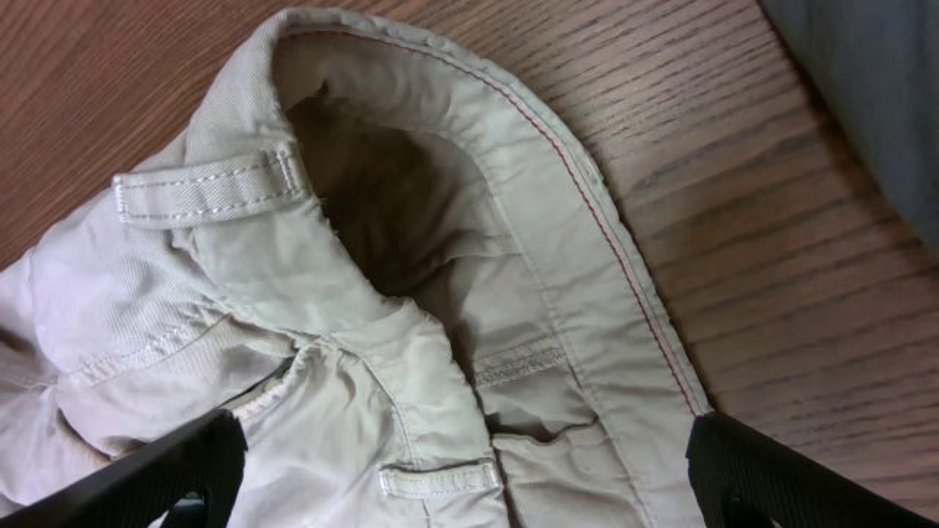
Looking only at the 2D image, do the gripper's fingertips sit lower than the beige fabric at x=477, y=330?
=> Yes
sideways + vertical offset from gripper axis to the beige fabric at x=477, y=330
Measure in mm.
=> Right: 4 mm, down: 26 mm
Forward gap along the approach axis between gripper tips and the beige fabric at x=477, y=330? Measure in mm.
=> 79 mm
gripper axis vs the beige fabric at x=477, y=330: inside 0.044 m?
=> Yes
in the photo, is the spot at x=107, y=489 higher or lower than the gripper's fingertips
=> Lower
